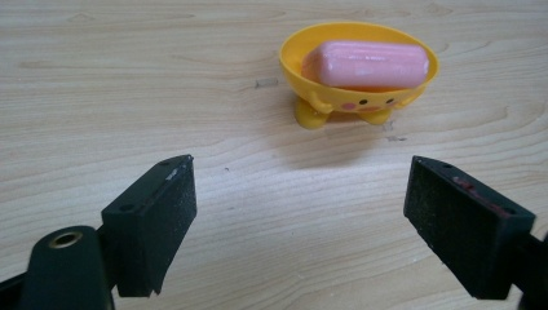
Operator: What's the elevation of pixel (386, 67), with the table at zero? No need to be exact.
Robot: 72 mm
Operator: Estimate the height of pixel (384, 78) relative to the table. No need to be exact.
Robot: 68 mm
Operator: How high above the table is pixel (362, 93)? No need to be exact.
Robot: 57 mm
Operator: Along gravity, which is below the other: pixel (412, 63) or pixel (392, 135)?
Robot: Pixel (392, 135)
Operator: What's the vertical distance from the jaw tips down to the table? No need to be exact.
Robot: 91 mm
